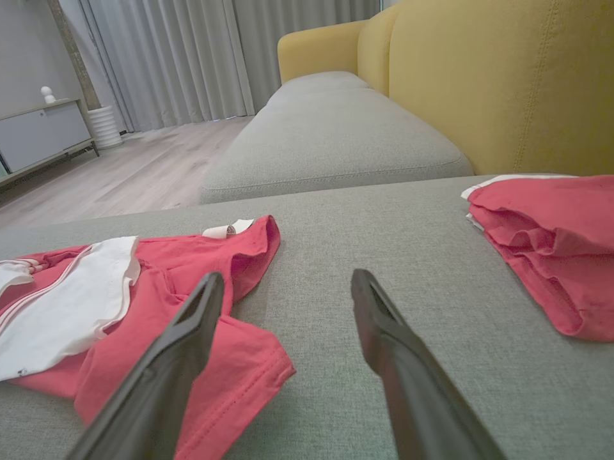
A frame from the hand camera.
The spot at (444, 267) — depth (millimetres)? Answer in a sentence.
From the lens, the spot at (444, 267) is about 248 mm away.

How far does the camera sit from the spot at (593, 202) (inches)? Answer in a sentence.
The camera sees the spot at (593, 202) at a depth of 9.0 in.

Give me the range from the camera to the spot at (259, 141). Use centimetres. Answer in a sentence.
From the lens, the spot at (259, 141) is about 77.5 cm away.

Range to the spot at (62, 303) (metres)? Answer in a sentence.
From the viewpoint of this photo, the spot at (62, 303) is 0.219 m away.

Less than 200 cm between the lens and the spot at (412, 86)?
Yes

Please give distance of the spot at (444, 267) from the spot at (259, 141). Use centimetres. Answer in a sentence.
The 3D distance between the spot at (444, 267) and the spot at (259, 141) comes to 62.0 cm.

